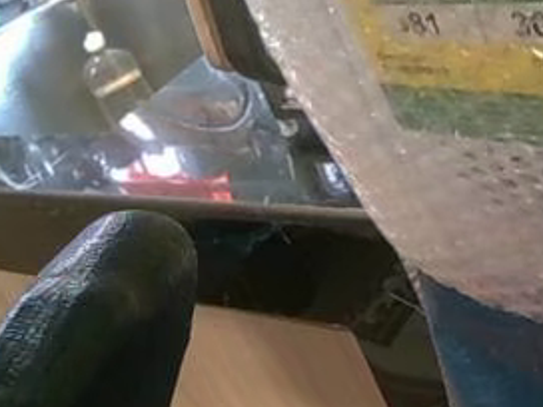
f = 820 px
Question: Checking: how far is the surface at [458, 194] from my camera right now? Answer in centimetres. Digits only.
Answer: 20.0

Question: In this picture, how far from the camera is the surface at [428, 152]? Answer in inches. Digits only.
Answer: 7.7

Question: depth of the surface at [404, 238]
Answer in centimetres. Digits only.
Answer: 24.3

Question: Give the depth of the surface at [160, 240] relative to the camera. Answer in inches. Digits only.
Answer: 3.7

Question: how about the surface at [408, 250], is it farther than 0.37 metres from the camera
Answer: No

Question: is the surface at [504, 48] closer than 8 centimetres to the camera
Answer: No

